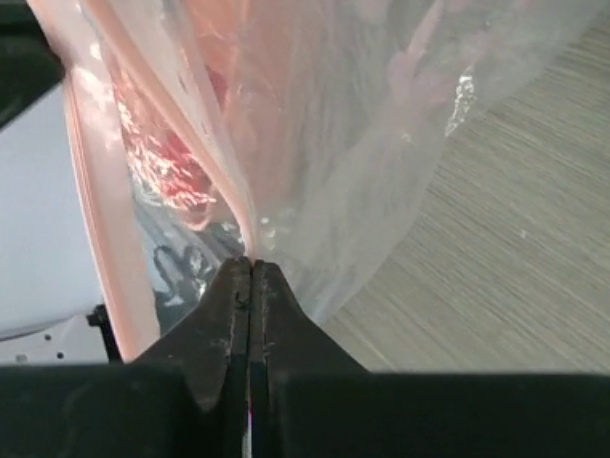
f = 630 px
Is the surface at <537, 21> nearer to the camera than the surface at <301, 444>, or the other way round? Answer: The surface at <301, 444>.
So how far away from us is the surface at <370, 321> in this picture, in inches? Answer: 19 inches.
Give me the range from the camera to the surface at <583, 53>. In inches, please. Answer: 13 inches.
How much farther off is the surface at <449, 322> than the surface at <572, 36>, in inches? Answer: 4 inches.
